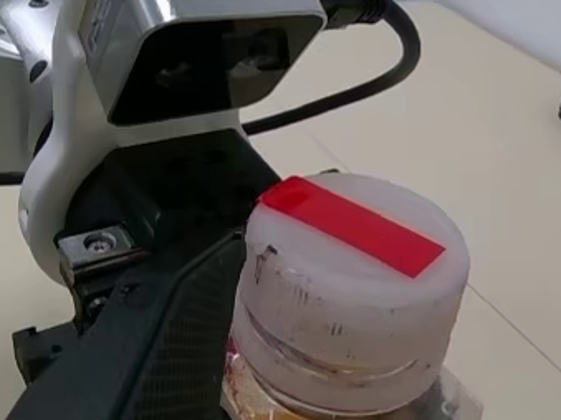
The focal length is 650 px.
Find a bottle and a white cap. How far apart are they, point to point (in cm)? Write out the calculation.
Bottle: pixel (341, 396), depth ≈ 11.5 cm
White cap: pixel (345, 333), depth ≈ 10.9 cm
Offset across the image ≈ 1.3 cm
Depth offset = 11.5 - 10.9 = 0.6 cm
Distance = √(offset across the image² + depth offset²) = √(1.3² + 0.6²) = 1.4 cm
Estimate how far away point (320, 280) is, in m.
0.108
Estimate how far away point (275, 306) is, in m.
0.113
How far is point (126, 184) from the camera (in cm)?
15.4
